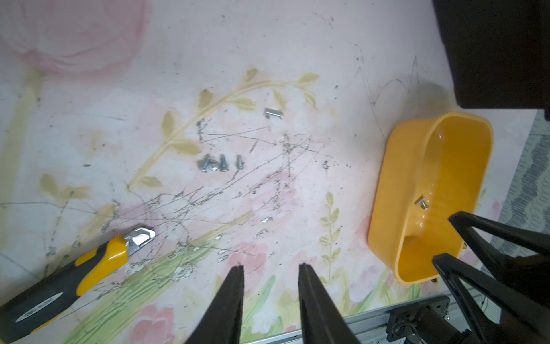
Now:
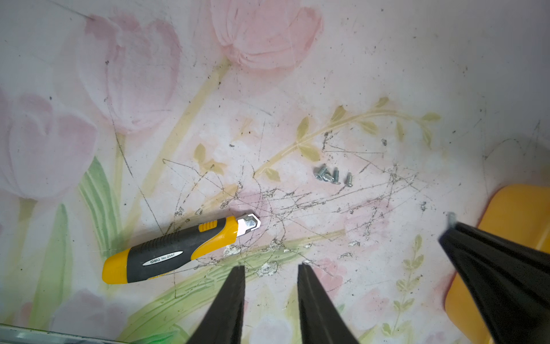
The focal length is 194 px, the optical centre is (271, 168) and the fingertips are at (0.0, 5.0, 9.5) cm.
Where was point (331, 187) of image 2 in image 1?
[224, 174]
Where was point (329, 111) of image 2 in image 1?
[193, 99]
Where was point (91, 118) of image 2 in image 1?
out of view
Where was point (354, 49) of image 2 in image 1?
[199, 23]
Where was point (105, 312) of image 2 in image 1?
out of view
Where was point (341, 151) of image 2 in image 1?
[222, 137]
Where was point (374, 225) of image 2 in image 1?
[282, 196]
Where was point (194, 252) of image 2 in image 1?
[79, 287]
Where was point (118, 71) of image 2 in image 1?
out of view
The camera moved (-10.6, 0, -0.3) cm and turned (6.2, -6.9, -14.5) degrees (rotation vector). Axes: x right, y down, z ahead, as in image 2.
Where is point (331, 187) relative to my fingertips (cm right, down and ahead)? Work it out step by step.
Match in image 1: (224, 174)
Lens distortion: small
With the camera's turn undone = (224, 174) rotated by (-6.2, 6.9, 14.5) degrees = (245, 186)
Parallax in x = 245 - 331 = -86 px
Pixels from centre = 245 - 271 = -26 px
Depth = (focal length * move right - pixels from centre * move ahead) / parallax = (194 * (-10.6) - (-26) * (-0.3)) / (-86) = (-2056.4 - 7.8) / (-86) = -2064.2 / (-86) = 24.0 cm
Right of the camera ≈ 7.5 cm
Down from the camera ≈ 2.2 cm
Offset = (right, down, depth) - fingertips = (7.5, 2.2, 24.0) - (0.0, 5.0, 9.5) = (7.5, -2.8, 14.5) cm
Between the fingers? no
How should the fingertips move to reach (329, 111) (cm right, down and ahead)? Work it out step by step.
Match in image 1: (193, 99)
Lens distortion: small
With the camera's turn undone = (193, 99) rotated by (-6.2, 6.9, 14.5) degrees = (237, 110)
Parallax in x = 237 - 329 = -92 px
Pixels from centre = 237 - 271 = -34 px
Depth = (focal length * move right - pixels from centre * move ahead) / parallax = (194 * (-10.6) - (-34) * (-0.3)) / (-92) = (-2056.4 - 10.2) / (-92) = -2066.6 / (-92) = 22.5 cm
Right of the camera ≈ 6.8 cm
Down from the camera ≈ -6.2 cm
Offset = (right, down, depth) - fingertips = (6.8, -6.2, 22.5) - (0.0, 5.0, 9.5) = (6.8, -11.2, 13.0) cm
Between the fingers? no
